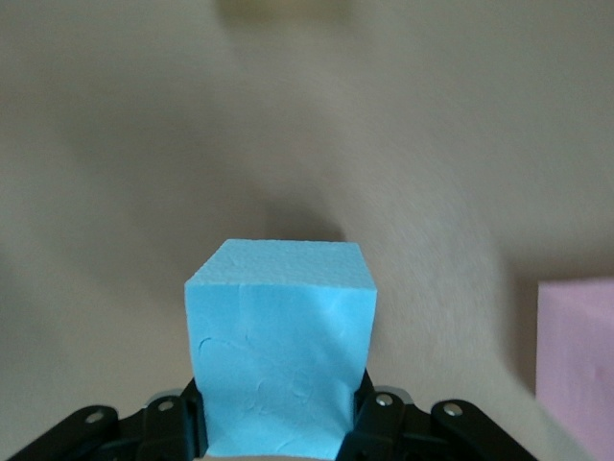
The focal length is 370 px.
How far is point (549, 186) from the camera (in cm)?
17.4
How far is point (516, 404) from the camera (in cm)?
19.0
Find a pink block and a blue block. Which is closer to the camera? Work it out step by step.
Pink block: pixel (580, 356), depth: about 15.3 cm
Blue block: pixel (281, 336), depth: about 11.0 cm
Depths: 11.0 < 15.3
Closer: blue block
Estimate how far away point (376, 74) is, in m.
0.170
